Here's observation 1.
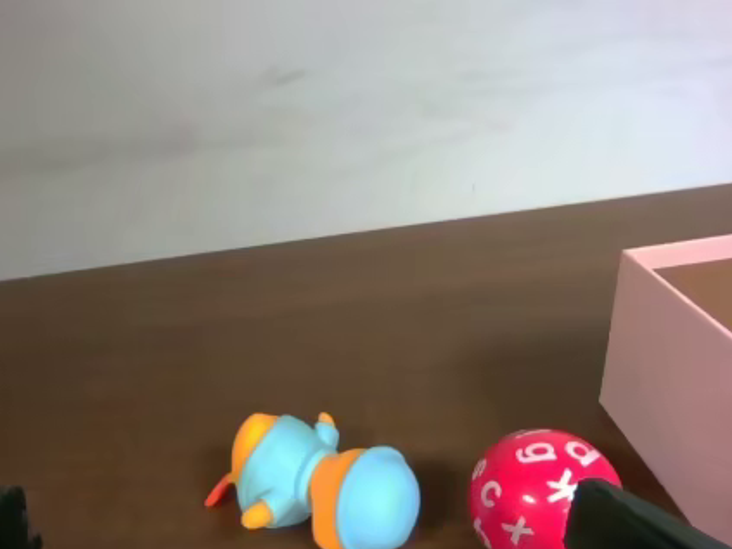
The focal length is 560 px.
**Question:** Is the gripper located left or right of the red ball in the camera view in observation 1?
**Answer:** left

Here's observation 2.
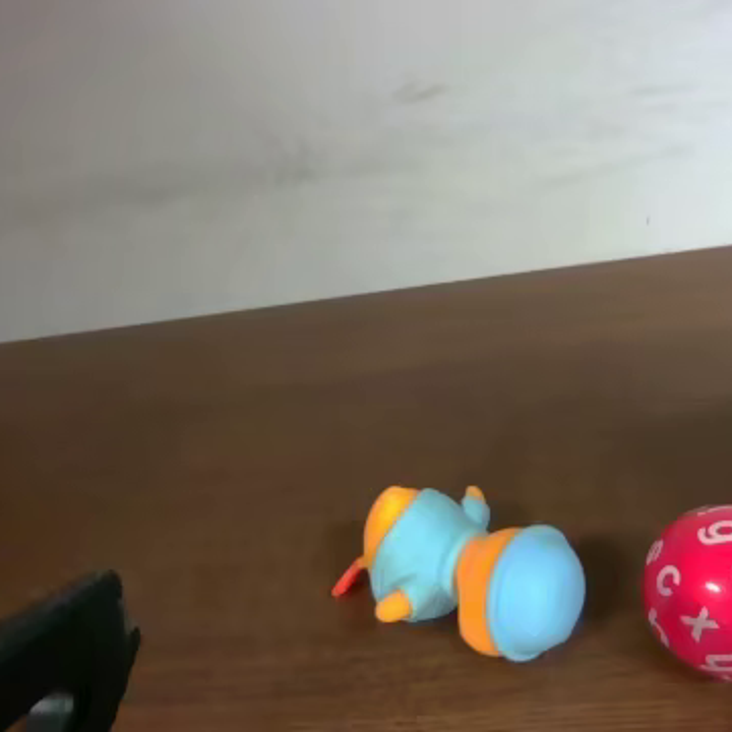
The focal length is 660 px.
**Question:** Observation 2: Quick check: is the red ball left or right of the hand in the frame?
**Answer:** right

